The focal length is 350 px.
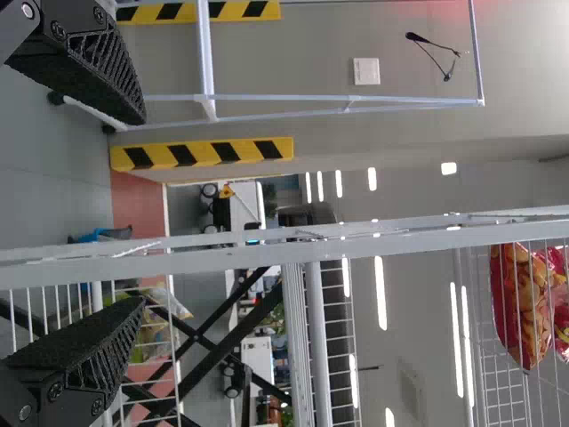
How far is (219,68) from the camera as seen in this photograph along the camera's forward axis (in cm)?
167.1

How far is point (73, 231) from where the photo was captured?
129.7cm

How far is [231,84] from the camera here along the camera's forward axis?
1.674m

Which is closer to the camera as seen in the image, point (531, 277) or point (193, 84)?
point (531, 277)

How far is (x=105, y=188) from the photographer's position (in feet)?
5.071

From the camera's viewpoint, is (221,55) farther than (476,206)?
No

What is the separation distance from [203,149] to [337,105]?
2.142 ft

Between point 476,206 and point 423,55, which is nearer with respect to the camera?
point 423,55

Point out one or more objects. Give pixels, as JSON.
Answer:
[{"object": "red bag", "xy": [518, 306]}]

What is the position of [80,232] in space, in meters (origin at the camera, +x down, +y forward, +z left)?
(0.088, 1.346, 0.789)

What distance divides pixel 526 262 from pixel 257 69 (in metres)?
1.490

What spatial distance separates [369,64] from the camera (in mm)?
1676

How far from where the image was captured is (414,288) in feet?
14.068

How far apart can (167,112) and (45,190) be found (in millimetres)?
625

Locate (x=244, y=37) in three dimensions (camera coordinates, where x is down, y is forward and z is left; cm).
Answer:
(-83.6, 168.6, 18.9)

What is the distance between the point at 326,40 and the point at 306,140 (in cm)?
50.0

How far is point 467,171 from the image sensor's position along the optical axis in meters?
3.032

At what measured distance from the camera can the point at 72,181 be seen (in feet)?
4.317
